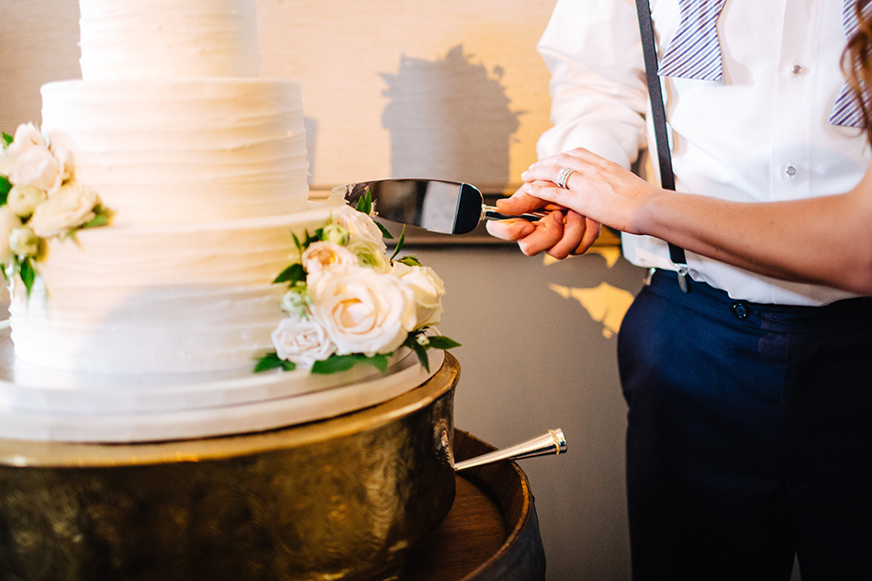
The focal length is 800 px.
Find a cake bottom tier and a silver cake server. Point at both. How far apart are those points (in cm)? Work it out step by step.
Cake bottom tier: pixel (159, 296), depth ≈ 66.5 cm
Silver cake server: pixel (430, 205), depth ≈ 91.7 cm
Difference across the image ≈ 24.6 cm
Depth difference = 91.7 - 66.5 = 25.2 cm
Straight-line distance = √(difference across the image² + depth difference²) = √(24.6² + 25.2²) = 35.2 cm
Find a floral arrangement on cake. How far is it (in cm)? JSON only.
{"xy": [354, 298], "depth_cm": 67.4}
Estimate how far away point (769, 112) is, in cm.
85.7
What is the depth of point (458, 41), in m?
1.203
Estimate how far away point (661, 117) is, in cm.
94.4
